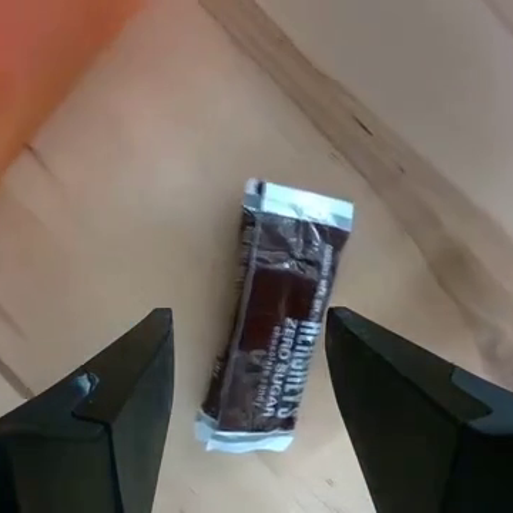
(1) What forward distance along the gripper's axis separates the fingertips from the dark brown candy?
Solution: 15 millimetres
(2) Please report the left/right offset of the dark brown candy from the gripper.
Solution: right 5 millimetres
